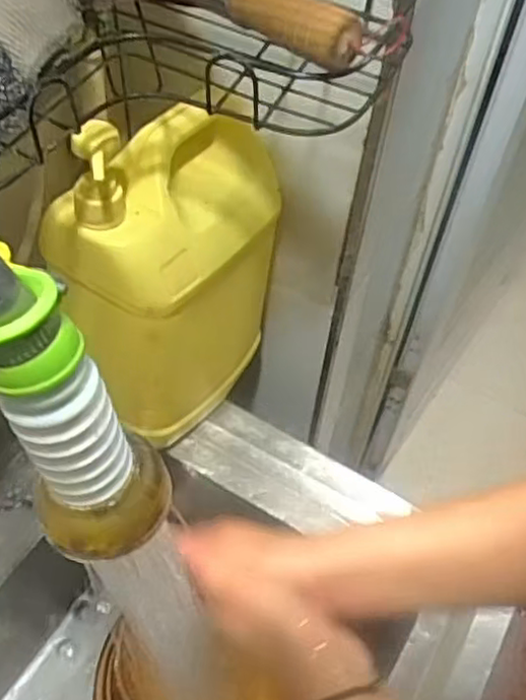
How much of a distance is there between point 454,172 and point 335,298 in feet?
0.913

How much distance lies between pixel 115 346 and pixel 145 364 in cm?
3.2

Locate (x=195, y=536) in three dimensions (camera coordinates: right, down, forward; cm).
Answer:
(-4.2, 11.5, 42.9)

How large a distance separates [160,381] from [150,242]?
15.1 cm

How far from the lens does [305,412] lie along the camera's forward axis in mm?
764

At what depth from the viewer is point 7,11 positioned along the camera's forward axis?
393mm

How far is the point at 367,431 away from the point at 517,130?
0.617m

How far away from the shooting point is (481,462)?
60.58 inches

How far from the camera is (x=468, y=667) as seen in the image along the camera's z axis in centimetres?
57.1

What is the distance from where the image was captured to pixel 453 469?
1.532 m

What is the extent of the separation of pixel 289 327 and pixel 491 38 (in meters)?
0.348

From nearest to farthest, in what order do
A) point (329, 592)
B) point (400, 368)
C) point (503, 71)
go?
point (329, 592)
point (503, 71)
point (400, 368)

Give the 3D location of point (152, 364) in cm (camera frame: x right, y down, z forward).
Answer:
(-9.3, 1.2, 58.8)

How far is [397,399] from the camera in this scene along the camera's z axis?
4.081 ft

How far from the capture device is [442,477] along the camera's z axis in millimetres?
1521

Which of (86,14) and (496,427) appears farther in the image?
(496,427)

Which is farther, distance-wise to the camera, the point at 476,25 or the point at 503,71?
the point at 503,71

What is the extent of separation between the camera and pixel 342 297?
0.671 m

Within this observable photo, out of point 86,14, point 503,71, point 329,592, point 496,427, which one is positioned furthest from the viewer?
point 496,427

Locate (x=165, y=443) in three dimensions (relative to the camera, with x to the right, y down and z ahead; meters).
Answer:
(-0.091, 0.087, 0.644)

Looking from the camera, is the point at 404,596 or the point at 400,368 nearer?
the point at 404,596

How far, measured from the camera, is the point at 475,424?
155.4 cm

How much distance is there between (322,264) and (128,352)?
20.0 cm
